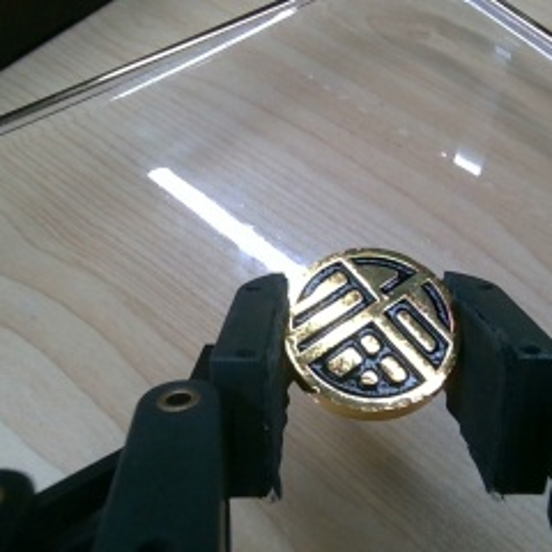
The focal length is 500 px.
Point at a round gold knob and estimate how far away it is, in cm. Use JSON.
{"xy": [371, 334], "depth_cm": 8.8}
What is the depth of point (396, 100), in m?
0.191
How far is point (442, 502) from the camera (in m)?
0.124
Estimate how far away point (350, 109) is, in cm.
18.9
